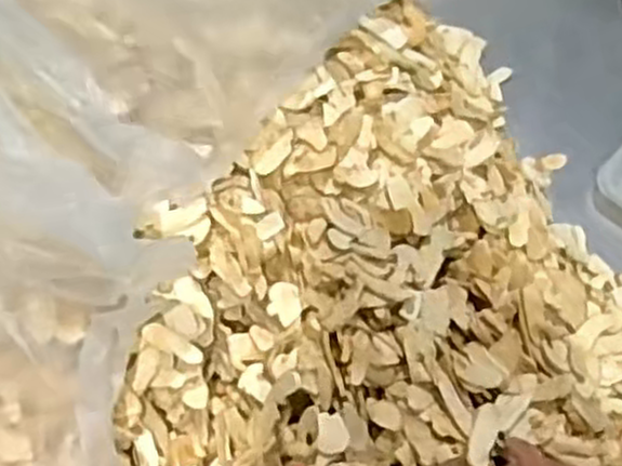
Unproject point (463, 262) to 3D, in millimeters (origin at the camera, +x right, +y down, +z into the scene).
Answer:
(121, 23, 642)

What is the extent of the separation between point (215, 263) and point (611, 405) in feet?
1.108

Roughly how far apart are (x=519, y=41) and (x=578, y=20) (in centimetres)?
6.5

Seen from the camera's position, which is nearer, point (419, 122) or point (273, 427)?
point (273, 427)

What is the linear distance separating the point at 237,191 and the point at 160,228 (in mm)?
64

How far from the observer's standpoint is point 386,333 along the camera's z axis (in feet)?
2.010

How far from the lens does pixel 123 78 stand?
2.179 feet

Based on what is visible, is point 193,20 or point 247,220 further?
point 193,20

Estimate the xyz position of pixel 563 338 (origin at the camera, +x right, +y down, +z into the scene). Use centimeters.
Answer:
(21.0, 8.8, 66.0)

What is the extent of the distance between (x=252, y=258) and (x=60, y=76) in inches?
7.29

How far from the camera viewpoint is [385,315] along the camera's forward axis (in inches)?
23.89

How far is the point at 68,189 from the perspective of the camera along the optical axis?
54.7 centimetres

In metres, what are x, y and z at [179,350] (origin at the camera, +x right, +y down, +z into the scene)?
(-0.094, 0.086, 0.605)

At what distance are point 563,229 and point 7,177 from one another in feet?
1.524

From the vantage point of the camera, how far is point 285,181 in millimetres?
648

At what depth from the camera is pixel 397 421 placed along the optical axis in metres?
0.599

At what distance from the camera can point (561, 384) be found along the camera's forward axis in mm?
635

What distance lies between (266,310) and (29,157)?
0.648 feet

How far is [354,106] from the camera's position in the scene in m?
0.679

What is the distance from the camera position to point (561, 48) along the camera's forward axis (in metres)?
0.869

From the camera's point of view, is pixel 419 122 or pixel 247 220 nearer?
pixel 247 220
